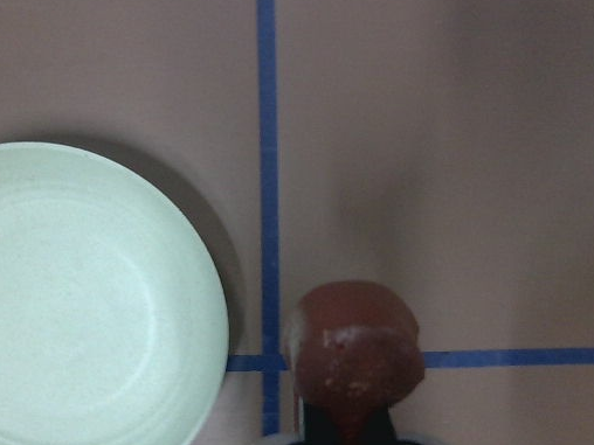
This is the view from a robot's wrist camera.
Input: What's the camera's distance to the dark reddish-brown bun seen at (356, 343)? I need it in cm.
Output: 12.4 centimetres
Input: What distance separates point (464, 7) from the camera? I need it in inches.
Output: 11.3 inches
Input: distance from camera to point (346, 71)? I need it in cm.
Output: 29.2 centimetres
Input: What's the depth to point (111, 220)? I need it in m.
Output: 0.298 metres
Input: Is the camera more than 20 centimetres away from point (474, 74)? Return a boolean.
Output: true
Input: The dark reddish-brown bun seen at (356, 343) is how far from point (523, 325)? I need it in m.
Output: 0.222 metres
